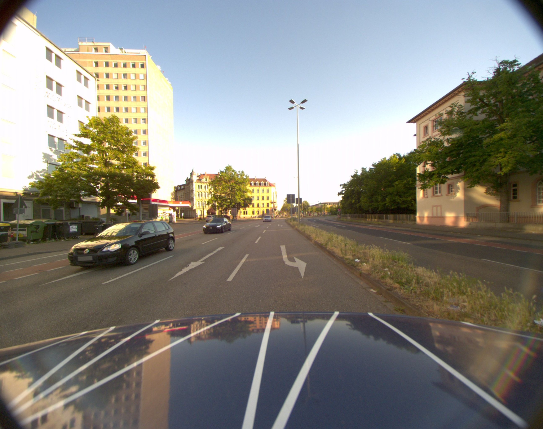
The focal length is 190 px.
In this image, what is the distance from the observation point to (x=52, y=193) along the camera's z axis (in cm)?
1448

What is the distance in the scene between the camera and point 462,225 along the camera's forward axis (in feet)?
57.6

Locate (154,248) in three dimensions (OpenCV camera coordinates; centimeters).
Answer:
(-462, 126, 745)

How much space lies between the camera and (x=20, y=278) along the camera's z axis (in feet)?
19.2

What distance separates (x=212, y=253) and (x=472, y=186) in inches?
761

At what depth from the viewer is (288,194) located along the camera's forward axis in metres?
55.8

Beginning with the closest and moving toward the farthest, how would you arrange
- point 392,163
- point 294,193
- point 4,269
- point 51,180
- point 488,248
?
point 4,269 → point 488,248 → point 51,180 → point 392,163 → point 294,193

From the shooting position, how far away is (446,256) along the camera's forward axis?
7005 mm

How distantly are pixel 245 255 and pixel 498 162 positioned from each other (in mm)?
16559

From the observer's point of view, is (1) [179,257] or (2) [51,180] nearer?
(1) [179,257]

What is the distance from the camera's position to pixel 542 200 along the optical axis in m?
15.1

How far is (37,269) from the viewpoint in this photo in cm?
676

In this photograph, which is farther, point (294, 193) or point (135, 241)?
point (294, 193)

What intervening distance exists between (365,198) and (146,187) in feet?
106

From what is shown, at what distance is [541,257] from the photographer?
6928 millimetres

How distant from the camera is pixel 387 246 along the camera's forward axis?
9.28 metres

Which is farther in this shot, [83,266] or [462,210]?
[462,210]

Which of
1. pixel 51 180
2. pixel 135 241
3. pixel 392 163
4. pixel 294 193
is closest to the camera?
pixel 135 241

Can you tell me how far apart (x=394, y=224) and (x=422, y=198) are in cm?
479

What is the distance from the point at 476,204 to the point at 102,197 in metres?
37.3

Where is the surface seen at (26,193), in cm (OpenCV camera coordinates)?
(-2107, -202, 1636)

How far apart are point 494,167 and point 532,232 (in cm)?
521

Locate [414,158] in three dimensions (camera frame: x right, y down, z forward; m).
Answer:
(13.01, -5.31, 17.46)
